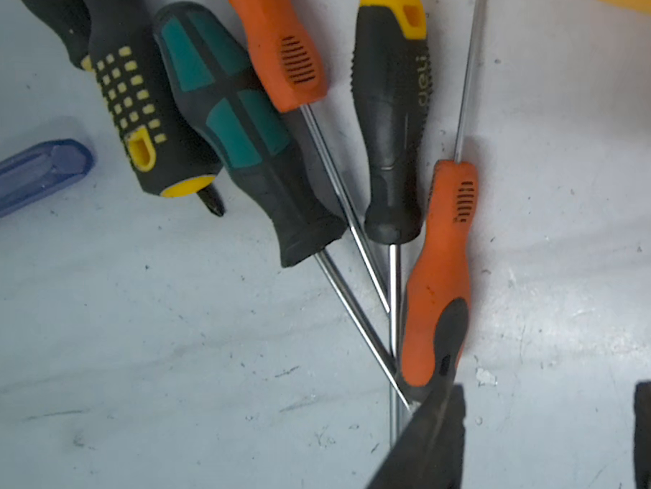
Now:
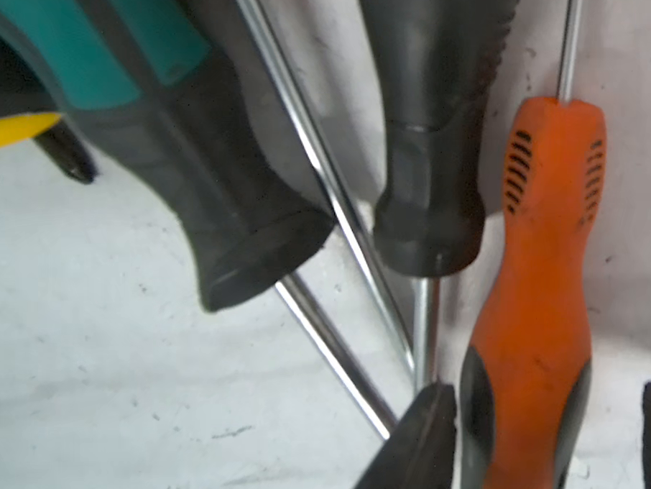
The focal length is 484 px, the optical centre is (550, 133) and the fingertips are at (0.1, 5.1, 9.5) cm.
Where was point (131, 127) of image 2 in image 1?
[256, 175]
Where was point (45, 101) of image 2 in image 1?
[217, 167]
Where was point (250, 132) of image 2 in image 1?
[307, 181]
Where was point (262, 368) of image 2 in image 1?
[307, 324]
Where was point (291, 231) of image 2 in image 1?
[325, 224]
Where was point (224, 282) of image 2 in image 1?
[293, 248]
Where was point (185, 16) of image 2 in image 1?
[281, 125]
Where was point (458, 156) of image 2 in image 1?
[405, 180]
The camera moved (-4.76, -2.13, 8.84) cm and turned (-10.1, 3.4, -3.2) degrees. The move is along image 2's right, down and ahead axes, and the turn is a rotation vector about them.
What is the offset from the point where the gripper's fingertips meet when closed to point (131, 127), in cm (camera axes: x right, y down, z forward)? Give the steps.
In image 1: (256, 175)
Lens distortion: small
Without the rotation = (256, 175) rotated by (10.1, -3.4, 3.2) degrees = (215, 71)
Disparity in x = 215 - 131 = 84 px
Pixels from centre = 215 - 550 = -335 px
Depth = (focal length * move right - pixels from centre * move ahead) / disparity = (484 * (-4.76) - (-335) * 8.84) / 84 = (-2303.84 - (-2961.4)) / 84 = 657.56 / 84 = 7.8 cm
Right of the camera = (x - centre x) * depth / focal length = (131 - 550) * 7.8 / 484 = -6.8 cm
Down from the camera = (y - centre y) * depth / focal length = (127 - 133) * 7.8 / 484 = -0.1 cm
From the fingertips = (right, down, depth) - fingertips = (-6.8, -0.1, 7.8) - (0.1, 5.1, 9.5) = (-6.9, -5.2, -1.7) cm
Is that point where the fingertips would close? no
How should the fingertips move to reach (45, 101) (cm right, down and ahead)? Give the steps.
In image 1: (217, 167)
Lens distortion: small
Without the rotation = (217, 167) rotated by (10.1, -3.4, 3.2) degrees = (171, 61)
Disparity in x = 171 - 45 = 126 px
Pixels from centre = 171 - 550 = -379 px
Depth = (focal length * move right - pixels from centre * move ahead) / disparity = (484 * (-4.76) - (-379) * 8.84) / 126 = (-2303.84 - (-3350.36)) / 126 = 1046.52 / 126 = 8.3 cm
Right of the camera = (x - centre x) * depth / focal length = (45 - 550) * 8.3 / 484 = -8.7 cm
Down from the camera = (y - centre y) * depth / focal length = (101 - 133) * 8.3 / 484 = -0.5 cm
From the fingertips = (right, down, depth) - fingertips = (-8.7, -0.5, 8.3) - (0.1, 5.1, 9.5) = (-8.8, -5.6, -1.2) cm
Is that point where the fingertips would close? no
